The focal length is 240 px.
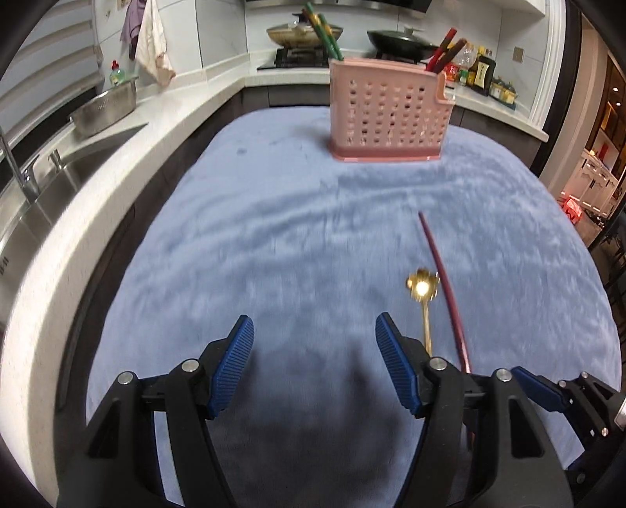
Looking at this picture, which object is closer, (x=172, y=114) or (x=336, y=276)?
(x=336, y=276)

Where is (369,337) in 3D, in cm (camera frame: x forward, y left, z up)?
(16.8, -4.2, -6.2)

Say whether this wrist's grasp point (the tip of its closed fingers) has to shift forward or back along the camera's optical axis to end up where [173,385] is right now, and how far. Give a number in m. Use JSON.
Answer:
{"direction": "back", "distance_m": 0.070}

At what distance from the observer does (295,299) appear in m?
0.186

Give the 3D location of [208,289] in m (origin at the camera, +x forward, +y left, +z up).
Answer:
(0.189, 0.088, -0.030)

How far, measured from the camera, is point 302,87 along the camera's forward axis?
0.657 meters

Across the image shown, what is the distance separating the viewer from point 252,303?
0.600ft

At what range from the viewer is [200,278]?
0.643ft

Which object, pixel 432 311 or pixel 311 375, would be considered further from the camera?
pixel 432 311

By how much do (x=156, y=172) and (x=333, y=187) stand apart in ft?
0.968

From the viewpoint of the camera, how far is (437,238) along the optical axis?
227 mm

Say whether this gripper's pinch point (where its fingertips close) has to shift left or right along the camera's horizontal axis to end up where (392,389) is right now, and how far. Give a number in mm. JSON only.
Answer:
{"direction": "right", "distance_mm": 56}

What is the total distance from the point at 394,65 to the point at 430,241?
26.6 centimetres

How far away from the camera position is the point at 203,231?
233mm

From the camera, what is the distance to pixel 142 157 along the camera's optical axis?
0.269 meters

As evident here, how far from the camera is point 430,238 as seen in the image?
0.745 ft

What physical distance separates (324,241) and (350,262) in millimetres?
33

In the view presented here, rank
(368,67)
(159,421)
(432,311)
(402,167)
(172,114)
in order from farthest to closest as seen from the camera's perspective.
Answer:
(172,114), (402,167), (368,67), (432,311), (159,421)

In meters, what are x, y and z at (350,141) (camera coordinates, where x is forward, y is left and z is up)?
(0.309, -0.052, 0.157)

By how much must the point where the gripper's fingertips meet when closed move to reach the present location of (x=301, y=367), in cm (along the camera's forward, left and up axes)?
(2.4, 0.8, -4.4)

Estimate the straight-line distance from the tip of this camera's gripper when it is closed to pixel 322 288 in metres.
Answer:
0.063

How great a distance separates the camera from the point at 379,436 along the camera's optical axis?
12.3 cm

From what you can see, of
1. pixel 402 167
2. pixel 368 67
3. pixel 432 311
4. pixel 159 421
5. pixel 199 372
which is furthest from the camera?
pixel 402 167

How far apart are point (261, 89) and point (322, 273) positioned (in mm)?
753

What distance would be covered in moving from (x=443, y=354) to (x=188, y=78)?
970 millimetres

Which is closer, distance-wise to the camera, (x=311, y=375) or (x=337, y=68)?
(x=311, y=375)

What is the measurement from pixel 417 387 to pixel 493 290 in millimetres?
189
